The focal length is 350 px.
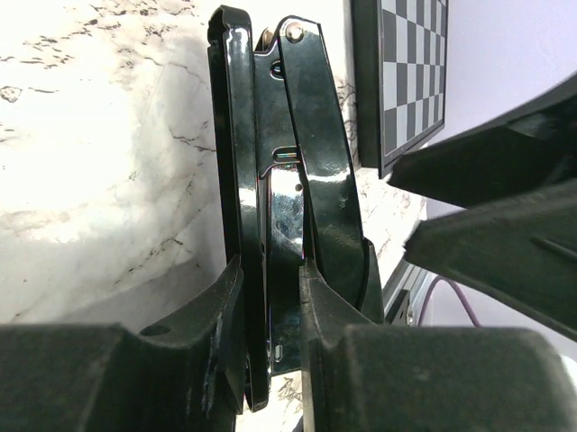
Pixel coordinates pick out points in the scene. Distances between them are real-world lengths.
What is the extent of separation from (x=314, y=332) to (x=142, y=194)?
3.15 inches

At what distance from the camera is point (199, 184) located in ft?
0.469

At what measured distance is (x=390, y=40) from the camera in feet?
0.894

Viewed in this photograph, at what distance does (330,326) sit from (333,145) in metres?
0.068

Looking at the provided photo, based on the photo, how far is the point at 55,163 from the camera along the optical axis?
0.096m

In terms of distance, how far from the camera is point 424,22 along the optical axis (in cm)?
36.3

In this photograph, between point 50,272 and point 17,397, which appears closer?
point 17,397

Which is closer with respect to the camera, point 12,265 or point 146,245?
point 12,265

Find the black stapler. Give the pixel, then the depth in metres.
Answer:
(297, 153), 0.121 metres

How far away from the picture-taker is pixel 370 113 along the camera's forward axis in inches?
10.68

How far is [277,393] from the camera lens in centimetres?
21.0

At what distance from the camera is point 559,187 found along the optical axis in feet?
0.335

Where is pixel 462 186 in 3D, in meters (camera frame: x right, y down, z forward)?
(0.079, -0.015, 0.162)

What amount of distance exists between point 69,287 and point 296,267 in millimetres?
73

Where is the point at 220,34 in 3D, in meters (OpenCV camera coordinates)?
(-0.020, -0.052, 0.097)

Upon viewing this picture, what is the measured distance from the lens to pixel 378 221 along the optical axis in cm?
35.5

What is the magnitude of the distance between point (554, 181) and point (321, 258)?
0.113 m

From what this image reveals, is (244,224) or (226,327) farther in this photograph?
(244,224)
